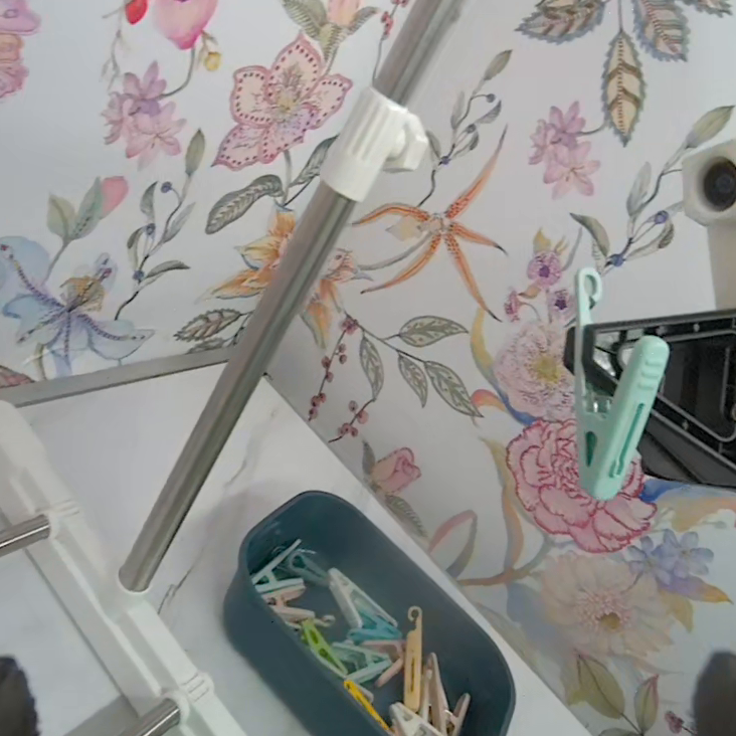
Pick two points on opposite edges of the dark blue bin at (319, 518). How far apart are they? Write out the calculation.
True size ≈ 16.8 cm
Opposite edges: (298, 721), (442, 588)
Size in pixels = √((442 - 298)² + (721 - 588)²) = 196 px
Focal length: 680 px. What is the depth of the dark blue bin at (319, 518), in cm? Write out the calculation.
Distance = focal length × true size / size in pixels = 680 × 16.8 / 196 = 58.3 cm
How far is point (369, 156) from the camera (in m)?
0.339
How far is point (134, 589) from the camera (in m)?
0.463
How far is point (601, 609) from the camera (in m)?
0.733
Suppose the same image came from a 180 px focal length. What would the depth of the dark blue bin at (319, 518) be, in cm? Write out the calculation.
Distance = focal length × true size / size in pixels = 180 × 16.8 / 196 = 15.4 cm
